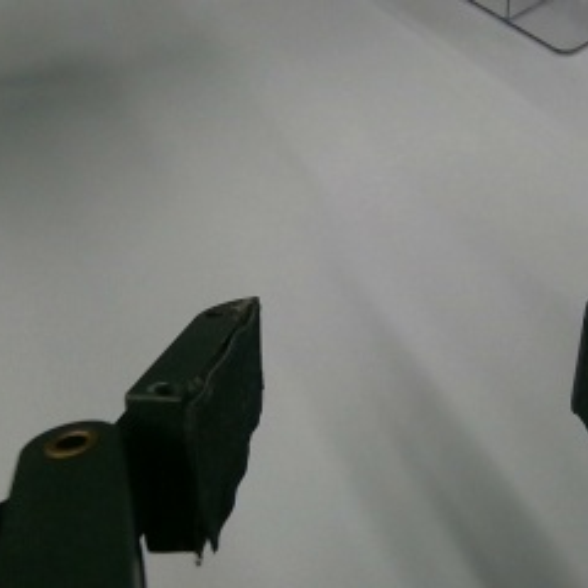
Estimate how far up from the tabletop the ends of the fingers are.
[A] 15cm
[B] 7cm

B

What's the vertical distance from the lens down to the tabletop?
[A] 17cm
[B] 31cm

A

